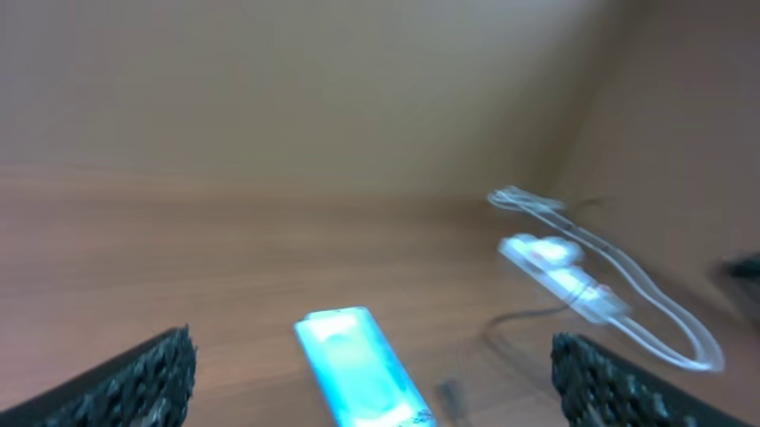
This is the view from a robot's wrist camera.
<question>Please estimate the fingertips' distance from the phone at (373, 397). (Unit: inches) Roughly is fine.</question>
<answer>10 inches</answer>
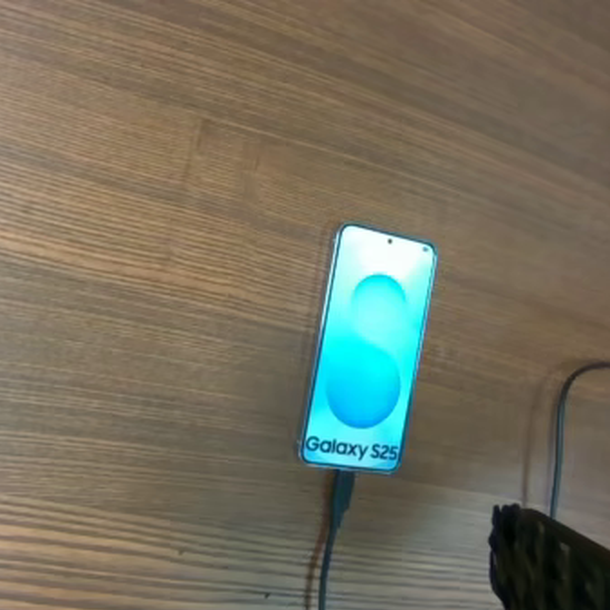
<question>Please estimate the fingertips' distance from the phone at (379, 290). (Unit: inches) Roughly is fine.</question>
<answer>11 inches</answer>
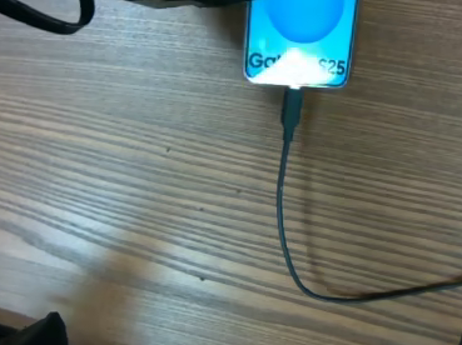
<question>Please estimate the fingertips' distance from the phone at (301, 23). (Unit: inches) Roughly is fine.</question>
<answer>9 inches</answer>
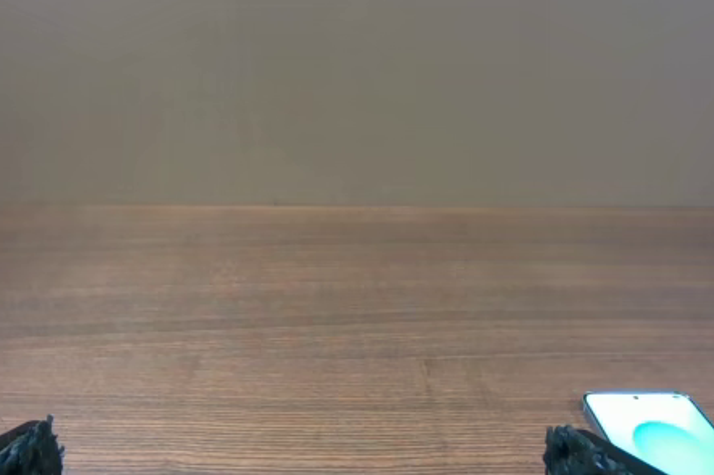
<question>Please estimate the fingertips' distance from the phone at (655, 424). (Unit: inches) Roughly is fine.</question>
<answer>12 inches</answer>
